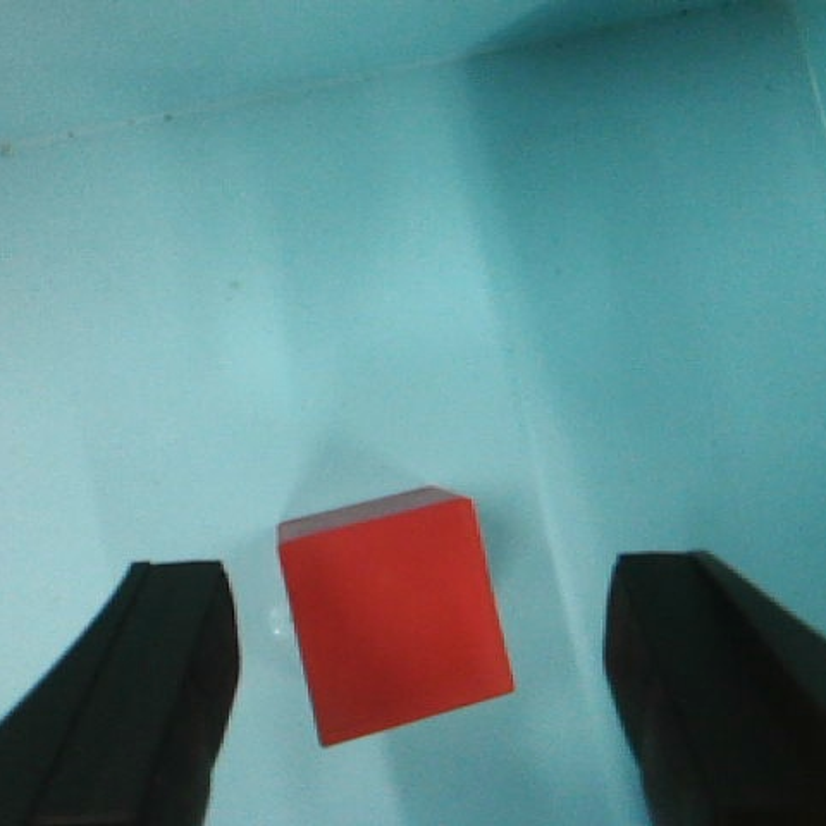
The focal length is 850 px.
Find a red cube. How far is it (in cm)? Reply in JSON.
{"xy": [396, 616], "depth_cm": 15.1}
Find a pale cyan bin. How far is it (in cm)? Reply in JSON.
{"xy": [207, 310], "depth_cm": 18.4}
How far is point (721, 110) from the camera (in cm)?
20.6
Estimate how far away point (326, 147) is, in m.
0.191
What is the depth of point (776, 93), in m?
0.208
